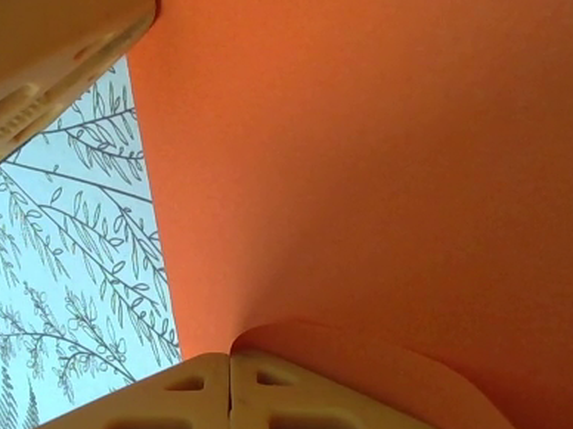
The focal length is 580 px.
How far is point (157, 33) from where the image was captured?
0.086 metres

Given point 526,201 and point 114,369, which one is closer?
point 526,201

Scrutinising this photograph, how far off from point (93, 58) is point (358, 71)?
0.038 metres

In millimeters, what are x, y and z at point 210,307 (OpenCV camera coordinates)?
(-13, 15, 97)

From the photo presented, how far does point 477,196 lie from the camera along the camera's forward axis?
0.058 m

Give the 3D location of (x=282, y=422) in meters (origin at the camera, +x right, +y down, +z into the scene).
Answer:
(-0.001, 0.026, 0.074)

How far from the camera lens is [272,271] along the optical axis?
0.083 meters

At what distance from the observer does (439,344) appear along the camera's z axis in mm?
68

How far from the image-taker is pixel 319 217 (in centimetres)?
7.4

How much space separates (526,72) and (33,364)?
0.542ft

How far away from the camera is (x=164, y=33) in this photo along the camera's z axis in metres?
0.084

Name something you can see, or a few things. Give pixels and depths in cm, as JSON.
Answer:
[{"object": "sheet", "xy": [403, 112], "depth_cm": 6.2}]

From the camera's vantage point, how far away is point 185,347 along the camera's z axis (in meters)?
0.107

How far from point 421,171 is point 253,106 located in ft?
0.083

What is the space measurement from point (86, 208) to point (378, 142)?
0.076 m

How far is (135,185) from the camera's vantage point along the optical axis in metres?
0.103

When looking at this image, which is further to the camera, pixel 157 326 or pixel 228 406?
pixel 157 326

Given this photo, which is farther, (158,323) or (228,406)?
(158,323)
